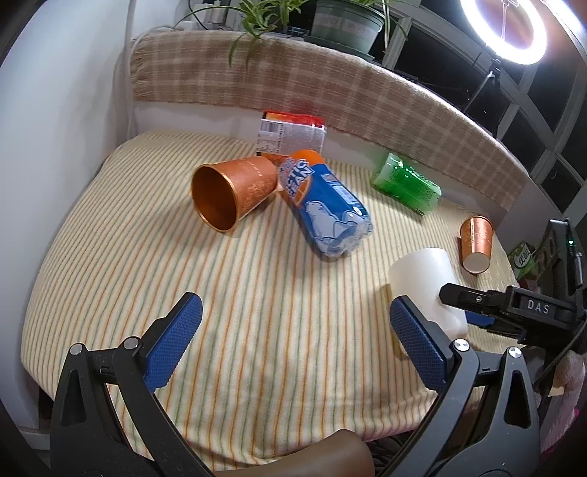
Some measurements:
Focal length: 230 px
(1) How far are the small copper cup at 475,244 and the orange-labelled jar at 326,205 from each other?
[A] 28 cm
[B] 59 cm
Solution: A
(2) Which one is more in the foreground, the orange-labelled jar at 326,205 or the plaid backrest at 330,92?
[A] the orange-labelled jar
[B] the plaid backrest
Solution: A
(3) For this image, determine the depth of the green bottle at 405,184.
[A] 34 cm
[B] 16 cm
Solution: A
